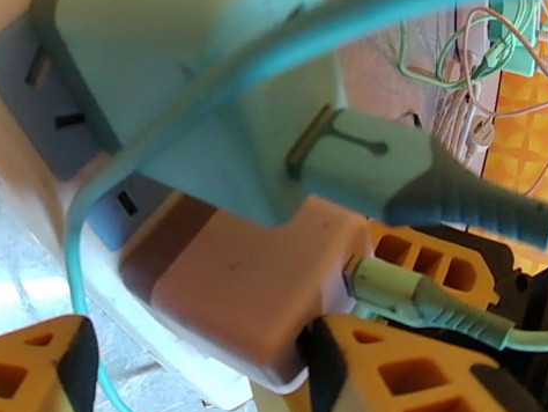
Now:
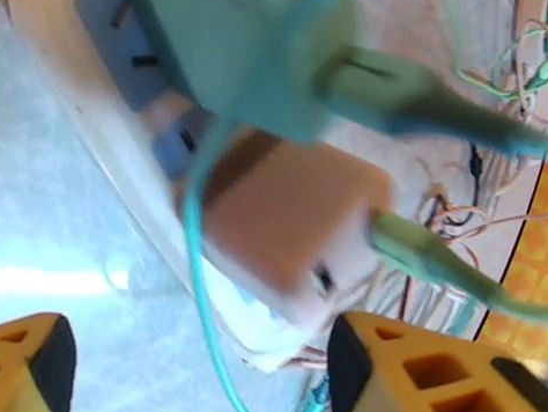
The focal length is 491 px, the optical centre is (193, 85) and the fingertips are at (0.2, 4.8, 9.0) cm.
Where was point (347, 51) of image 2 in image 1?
[326, 118]
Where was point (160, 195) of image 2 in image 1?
[100, 265]
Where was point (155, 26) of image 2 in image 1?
[80, 85]
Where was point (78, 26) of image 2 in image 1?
out of view
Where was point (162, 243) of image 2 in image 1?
[107, 309]
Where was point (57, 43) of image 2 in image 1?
out of view
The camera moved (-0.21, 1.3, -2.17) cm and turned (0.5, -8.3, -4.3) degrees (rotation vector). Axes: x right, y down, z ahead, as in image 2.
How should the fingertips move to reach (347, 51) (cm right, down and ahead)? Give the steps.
Match in image 1: (326, 118)
Lens distortion: small
Without the rotation = (326, 118) rotated by (-0.5, 8.3, 4.3) degrees = (403, 137)
Parallax in y = 137 - 51 = 86 px
Pixels from centre = 137 - 85 = 52 px
Depth = (focal length × move down - pixels from centre × move ahead) / parallax = (491 × 1.3 - 52 × (-2.17)) / 86 = (638.3 - (-112.84)) / 86 = 751.14 / 86 = 8.7 cm
Right of the camera = (x - centre x) × depth / focal length = (347 - 193) × 8.7 / 491 = 2.7 cm
Down from the camera = (y - centre y) × depth / focal length = (51 - 85) × 8.7 / 491 = -0.6 cm
Offset = (right, down, depth) - fingertips = (2.7, -0.6, 8.7) - (0.2, 4.8, 9.0) = (2.5, -5.4, -0.3) cm
Between the fingers? no
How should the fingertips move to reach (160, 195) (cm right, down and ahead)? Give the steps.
Match in image 1: (100, 265)
Lens distortion: too large to triangulate
Depth by eye ≈ 12.7 cm
Right of the camera = (x - centre x) × depth / focal length = (160 - 193) × 12.7 / 491 = -0.9 cm
Down from the camera = (y - centre y) × depth / focal length = (195 - 85) × 12.7 / 491 = 2.8 cm
Offset = (right, down, depth) - fingertips = (-0.9, 2.8, 12.7) - (0.2, 4.8, 9.0) = (-1.1, -2.0, 3.7) cm
Between the fingers? no
